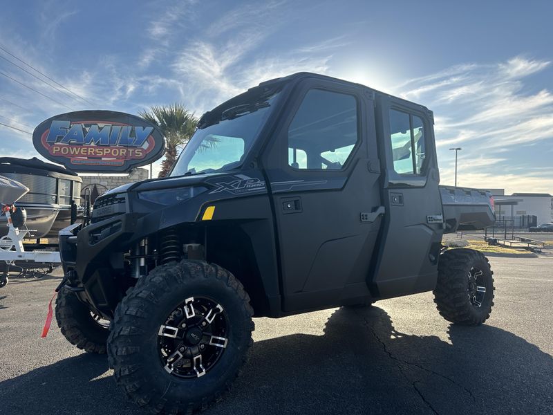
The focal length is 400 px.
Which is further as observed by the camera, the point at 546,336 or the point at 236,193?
the point at 546,336

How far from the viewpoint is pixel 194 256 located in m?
3.14

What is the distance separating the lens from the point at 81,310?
383 centimetres

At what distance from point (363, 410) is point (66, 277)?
2591 mm

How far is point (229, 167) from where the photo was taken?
3348 millimetres

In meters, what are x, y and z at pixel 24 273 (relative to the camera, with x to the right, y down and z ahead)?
(-5.74, 1.50, 9.16)

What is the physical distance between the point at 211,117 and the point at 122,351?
97.4 inches

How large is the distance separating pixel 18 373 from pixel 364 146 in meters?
3.68

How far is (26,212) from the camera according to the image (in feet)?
31.1

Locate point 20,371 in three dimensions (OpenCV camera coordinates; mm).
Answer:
(-2253, 1438, 3537)

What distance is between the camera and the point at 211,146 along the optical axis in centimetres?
390

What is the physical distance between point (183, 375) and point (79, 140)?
19657mm

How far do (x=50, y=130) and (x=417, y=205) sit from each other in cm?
2003

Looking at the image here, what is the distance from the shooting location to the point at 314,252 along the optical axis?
10.9 ft

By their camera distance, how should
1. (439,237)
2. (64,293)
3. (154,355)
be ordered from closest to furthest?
(154,355), (64,293), (439,237)

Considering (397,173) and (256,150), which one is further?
(397,173)

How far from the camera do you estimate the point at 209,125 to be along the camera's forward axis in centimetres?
411

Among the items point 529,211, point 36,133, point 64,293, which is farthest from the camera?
point 529,211

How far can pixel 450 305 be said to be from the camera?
4.84 metres

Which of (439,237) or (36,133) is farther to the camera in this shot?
(36,133)

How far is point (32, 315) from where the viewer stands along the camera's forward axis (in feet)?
18.5

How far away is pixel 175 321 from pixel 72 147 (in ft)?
64.4

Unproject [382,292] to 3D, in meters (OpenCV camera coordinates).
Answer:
(1.01, 0.81, 3.84)
